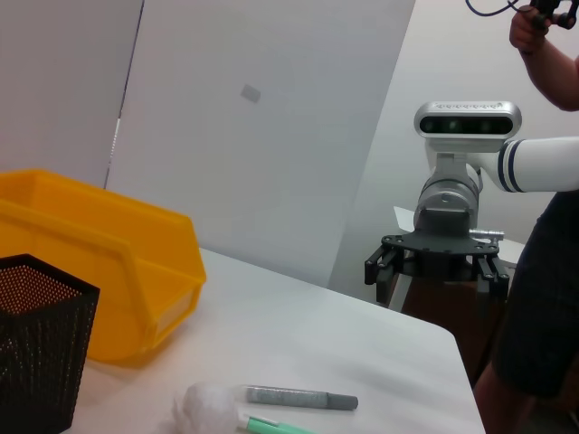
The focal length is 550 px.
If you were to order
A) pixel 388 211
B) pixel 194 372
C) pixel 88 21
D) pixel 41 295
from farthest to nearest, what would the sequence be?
pixel 388 211 > pixel 88 21 > pixel 194 372 > pixel 41 295

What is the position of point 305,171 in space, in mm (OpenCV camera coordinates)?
(34, -76, 861)

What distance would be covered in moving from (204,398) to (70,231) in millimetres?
178

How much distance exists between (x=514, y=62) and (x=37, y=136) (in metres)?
2.208

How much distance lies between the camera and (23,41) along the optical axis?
610 mm

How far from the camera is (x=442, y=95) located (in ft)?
8.027

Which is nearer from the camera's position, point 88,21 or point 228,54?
point 88,21

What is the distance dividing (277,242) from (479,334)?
1744 mm

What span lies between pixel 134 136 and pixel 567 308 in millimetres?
934

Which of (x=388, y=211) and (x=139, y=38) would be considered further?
(x=388, y=211)

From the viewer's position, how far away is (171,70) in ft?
2.804

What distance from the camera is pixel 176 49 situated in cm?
84.7

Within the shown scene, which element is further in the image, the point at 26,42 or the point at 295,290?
the point at 295,290

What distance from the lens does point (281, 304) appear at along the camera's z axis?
738mm

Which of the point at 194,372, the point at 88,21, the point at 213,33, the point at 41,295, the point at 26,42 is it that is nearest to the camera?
the point at 41,295

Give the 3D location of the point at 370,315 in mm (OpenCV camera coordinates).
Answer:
(125, 138, 793)

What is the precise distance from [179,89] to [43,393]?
0.595 metres

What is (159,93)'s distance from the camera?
0.865 m

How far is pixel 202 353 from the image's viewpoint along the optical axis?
55.3cm

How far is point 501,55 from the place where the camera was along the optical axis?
2.384m

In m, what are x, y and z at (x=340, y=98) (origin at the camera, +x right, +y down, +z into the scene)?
(0.086, -0.184, 0.834)

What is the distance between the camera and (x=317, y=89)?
83.5cm

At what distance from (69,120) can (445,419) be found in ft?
1.939
